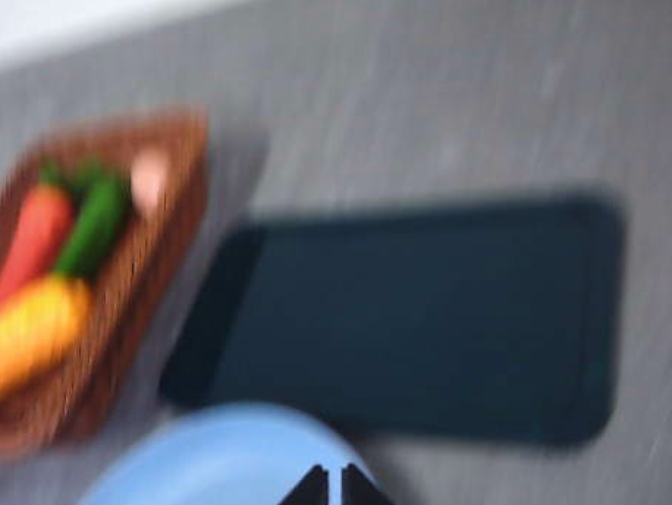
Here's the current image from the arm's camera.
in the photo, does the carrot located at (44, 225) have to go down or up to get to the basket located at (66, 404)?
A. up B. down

B. down

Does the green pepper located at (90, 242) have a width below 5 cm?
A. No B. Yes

B. Yes

